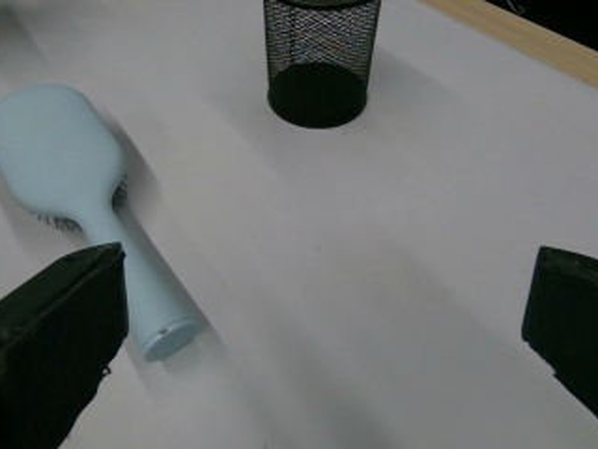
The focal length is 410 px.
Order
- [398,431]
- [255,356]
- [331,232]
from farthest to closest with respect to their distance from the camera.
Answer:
[331,232] > [255,356] > [398,431]

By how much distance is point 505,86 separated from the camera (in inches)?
13.49

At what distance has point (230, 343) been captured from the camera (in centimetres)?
22.0

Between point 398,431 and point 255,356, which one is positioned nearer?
point 398,431

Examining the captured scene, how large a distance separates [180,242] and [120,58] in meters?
0.221

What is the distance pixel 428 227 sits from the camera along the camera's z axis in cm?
26.3

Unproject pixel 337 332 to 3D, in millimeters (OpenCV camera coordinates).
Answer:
(21, 59, 224)

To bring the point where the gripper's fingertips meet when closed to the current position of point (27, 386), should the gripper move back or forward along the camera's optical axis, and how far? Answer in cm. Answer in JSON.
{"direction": "back", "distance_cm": 5.5}

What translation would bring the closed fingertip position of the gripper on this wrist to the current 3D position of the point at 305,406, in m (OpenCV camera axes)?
(-0.001, 0.082, 0.089)

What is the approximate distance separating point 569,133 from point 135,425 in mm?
349

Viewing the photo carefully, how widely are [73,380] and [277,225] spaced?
200mm

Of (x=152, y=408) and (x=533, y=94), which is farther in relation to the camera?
(x=533, y=94)

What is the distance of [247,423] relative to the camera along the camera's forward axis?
7.77 inches

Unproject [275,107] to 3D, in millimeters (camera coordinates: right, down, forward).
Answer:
(-19, -93, 322)

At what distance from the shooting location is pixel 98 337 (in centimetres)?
7.4

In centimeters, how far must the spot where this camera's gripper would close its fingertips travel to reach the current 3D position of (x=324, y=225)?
15.3

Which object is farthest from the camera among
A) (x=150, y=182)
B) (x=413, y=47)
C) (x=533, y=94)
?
(x=413, y=47)

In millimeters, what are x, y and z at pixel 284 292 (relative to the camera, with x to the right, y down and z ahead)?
(-8, 40, 238)

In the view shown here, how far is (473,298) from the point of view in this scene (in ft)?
0.772

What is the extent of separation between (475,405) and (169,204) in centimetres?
21.6

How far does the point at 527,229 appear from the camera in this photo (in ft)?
0.860

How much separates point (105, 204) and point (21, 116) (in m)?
0.089

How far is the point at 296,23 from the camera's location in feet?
0.835

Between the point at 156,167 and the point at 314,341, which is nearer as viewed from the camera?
the point at 314,341

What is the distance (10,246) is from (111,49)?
0.221 meters

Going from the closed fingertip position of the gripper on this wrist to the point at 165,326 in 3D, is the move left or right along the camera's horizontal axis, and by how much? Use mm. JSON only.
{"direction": "left", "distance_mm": 70}

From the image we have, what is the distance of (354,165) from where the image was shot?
11.60 inches
